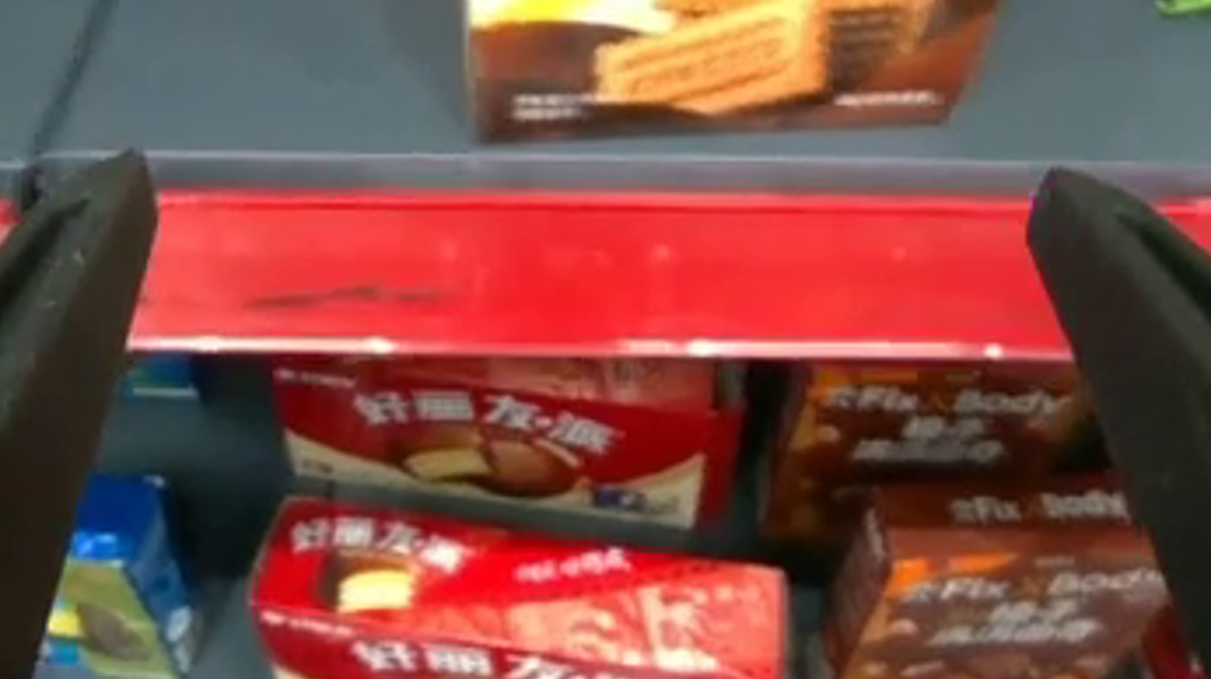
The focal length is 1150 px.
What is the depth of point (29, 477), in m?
0.088
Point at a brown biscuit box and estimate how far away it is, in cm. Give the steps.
Location: (894, 421)
Edge pixels: (775, 458), (1062, 458)
Span in pixels = 1062 − 775 = 287 px
Real span ≈ 14.3 cm
Depth = focal length × real span ÷ span in pixels = 1150 × 14.3 ÷ 287 = 57.3 cm
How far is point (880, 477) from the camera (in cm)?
59.6
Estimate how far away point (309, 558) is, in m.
0.522
